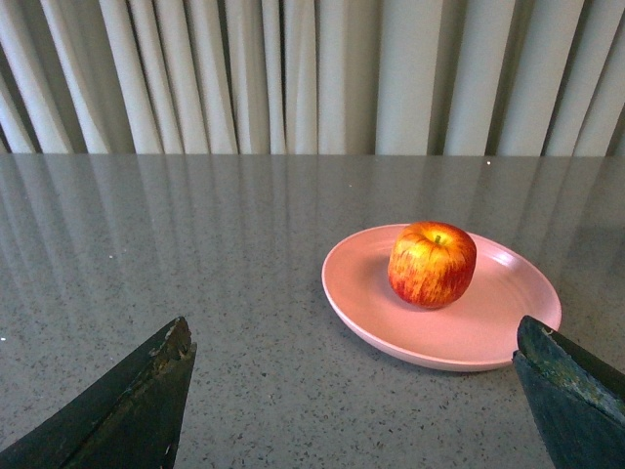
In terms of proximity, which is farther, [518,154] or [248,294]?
[518,154]

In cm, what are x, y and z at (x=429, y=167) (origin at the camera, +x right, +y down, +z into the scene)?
(20.1, -12.5, 67.0)

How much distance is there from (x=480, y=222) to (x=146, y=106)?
1.903ft

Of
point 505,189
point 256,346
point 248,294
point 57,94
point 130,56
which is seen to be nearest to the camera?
point 256,346

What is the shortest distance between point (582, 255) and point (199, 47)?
2.006 feet

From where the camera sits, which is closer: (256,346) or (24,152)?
(256,346)

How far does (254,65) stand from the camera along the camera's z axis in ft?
2.12

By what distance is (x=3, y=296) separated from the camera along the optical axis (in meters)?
0.35

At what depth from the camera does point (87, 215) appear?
50.4 centimetres

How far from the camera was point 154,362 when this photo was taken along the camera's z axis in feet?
0.26

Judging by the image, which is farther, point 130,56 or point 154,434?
point 130,56

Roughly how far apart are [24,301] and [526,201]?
60.9 centimetres

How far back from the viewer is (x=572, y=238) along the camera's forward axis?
0.46m

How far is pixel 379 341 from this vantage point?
0.27m

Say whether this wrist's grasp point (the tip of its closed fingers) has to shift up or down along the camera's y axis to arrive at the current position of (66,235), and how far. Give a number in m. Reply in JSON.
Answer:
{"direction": "up", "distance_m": 0.026}

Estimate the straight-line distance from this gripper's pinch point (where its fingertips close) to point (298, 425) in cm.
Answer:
17.0

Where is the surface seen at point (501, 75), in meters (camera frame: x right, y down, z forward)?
(0.321, -0.279, 0.656)

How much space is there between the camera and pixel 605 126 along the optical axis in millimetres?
684

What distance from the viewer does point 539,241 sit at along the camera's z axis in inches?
17.68

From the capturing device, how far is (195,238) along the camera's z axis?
0.45 meters

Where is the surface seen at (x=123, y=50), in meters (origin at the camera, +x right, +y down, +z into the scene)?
(-0.306, -0.307, 0.626)

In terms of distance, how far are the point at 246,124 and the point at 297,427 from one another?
566 millimetres

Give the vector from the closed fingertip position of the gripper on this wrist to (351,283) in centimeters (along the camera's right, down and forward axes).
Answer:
(2.7, 1.9, 25.7)

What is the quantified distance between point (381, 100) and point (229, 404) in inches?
23.23

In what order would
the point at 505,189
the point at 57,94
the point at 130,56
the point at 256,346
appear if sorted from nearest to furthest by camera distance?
1. the point at 256,346
2. the point at 505,189
3. the point at 130,56
4. the point at 57,94

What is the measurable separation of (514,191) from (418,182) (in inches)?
5.50

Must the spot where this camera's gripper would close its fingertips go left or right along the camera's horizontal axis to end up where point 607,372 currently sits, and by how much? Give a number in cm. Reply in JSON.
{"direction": "right", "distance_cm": 4.9}
